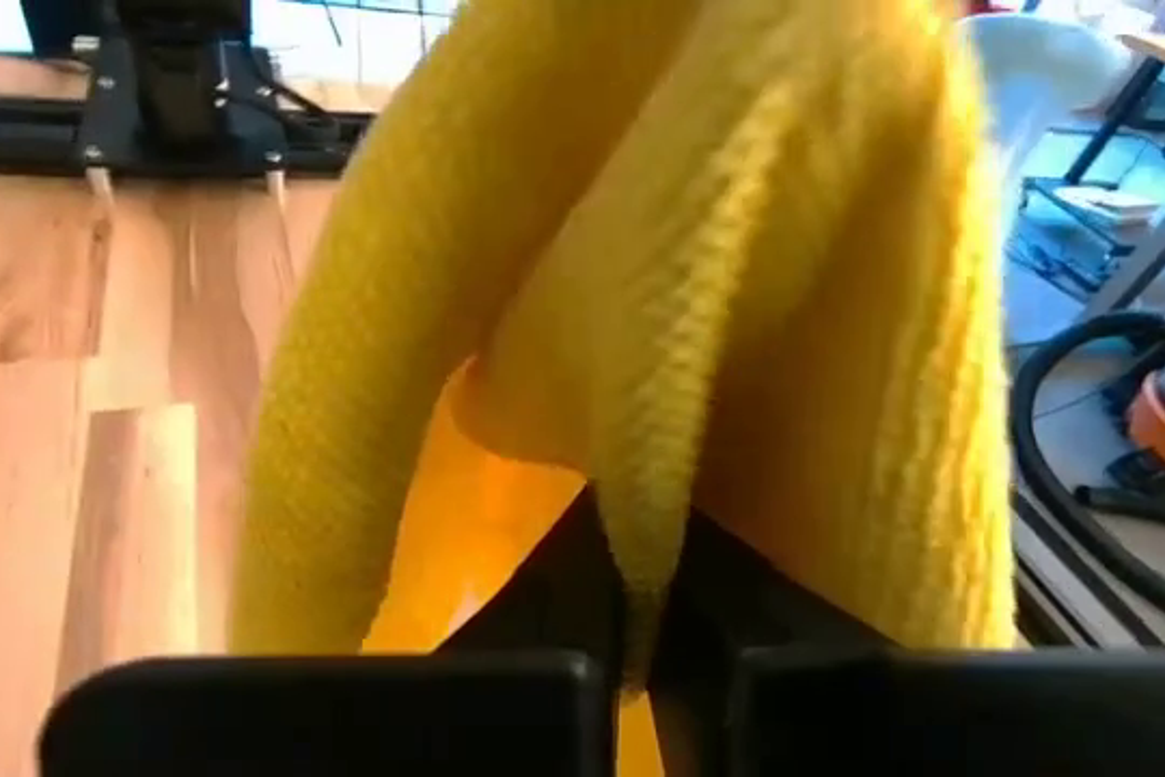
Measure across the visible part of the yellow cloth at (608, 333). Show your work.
True size ≈ 8.4 cm
Endpoints: (285, 333), (997, 333)
Apparent size = 997 - 285 = 712 px
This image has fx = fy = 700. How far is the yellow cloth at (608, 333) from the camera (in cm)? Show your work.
Distance from the camera = focal length · true size / apparent size = 700 · 8.4 / 712 = 8.3 cm
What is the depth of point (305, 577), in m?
0.094
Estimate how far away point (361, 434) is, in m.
0.091
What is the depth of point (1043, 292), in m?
2.638
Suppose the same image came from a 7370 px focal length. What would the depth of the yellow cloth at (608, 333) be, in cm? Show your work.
Distance from the camera = focal length · true size / apparent size = 7370 · 8.4 / 712 = 86.9 cm
